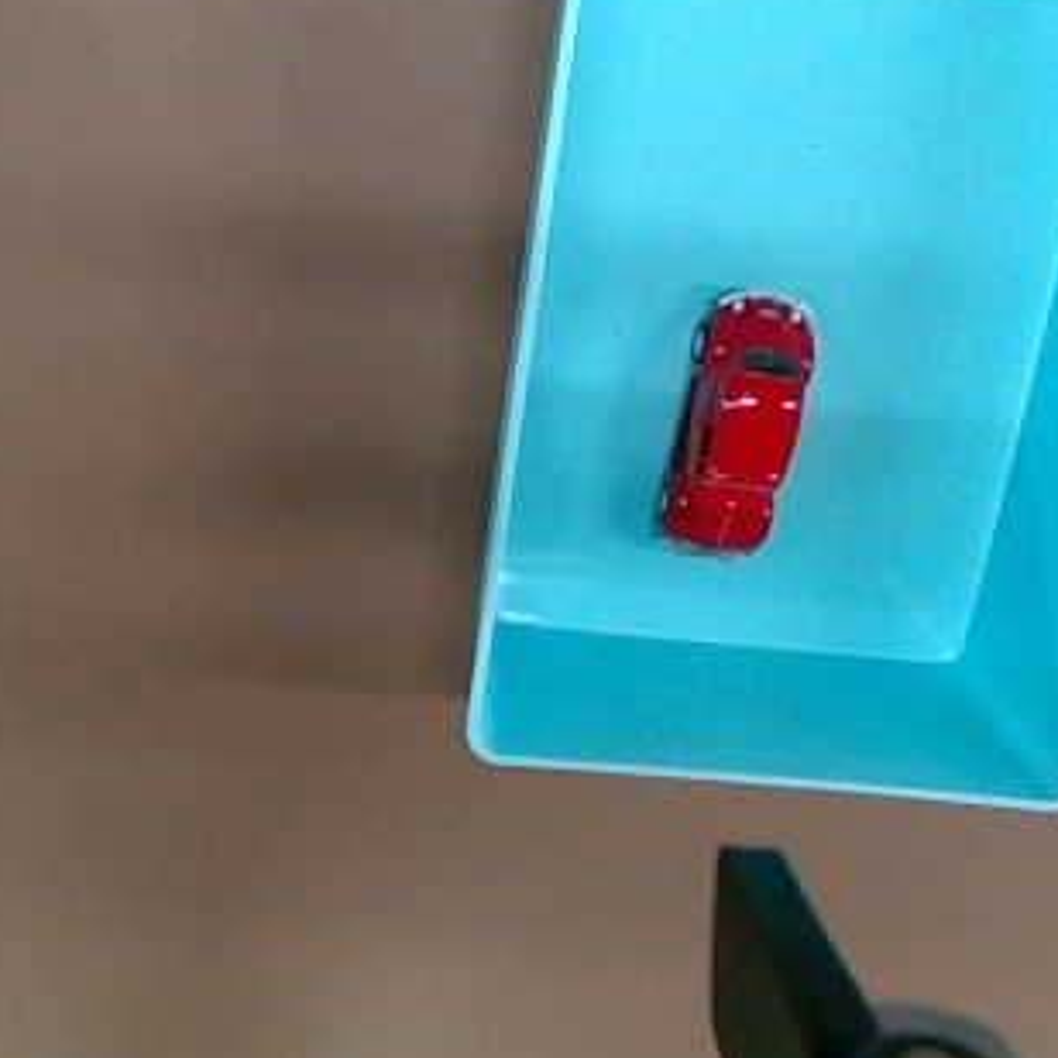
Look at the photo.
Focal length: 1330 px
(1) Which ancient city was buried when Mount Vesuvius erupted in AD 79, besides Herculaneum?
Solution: Pompeii
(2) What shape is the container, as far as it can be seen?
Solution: Rectangular with a rounded corner
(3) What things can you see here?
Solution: A red toy car, a blue bin and a dark gripper finger
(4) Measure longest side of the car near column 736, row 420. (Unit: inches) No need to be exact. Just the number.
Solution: 4
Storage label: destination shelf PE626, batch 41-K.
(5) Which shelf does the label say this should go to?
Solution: The label says it should go to shelf PE626.
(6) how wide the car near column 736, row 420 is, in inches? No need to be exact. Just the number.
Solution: 2
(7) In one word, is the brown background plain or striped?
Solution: Plain
